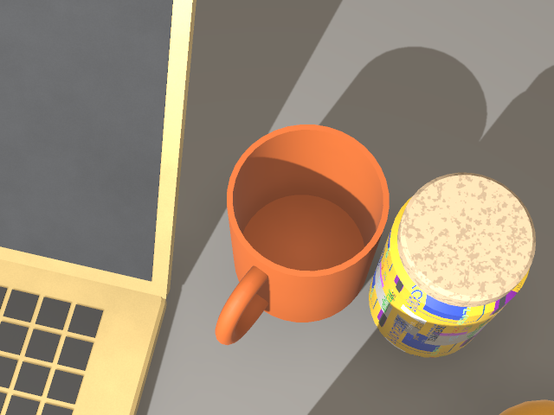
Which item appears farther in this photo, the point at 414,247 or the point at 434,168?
the point at 434,168

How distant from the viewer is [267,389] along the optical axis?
21.08 inches

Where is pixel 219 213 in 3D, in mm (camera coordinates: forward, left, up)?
(571, 35, -4)

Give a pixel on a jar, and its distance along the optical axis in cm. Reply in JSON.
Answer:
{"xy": [451, 264], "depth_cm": 42.7}

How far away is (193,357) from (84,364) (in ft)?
0.202

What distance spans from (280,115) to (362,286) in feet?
0.401

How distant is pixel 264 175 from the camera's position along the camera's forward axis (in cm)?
52.3

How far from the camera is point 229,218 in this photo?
46.5 centimetres

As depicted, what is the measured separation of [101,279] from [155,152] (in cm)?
9.8

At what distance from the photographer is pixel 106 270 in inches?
21.03

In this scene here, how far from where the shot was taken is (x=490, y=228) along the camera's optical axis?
433mm

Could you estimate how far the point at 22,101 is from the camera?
1.572 feet

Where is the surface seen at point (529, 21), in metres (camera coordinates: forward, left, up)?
(0.617, -0.165, 0.122)

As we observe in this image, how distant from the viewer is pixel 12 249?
53.8 centimetres

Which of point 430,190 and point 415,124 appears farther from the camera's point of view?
point 415,124

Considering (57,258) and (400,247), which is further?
(57,258)

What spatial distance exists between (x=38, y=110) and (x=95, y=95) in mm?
34

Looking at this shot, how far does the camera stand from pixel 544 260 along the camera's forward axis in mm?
562
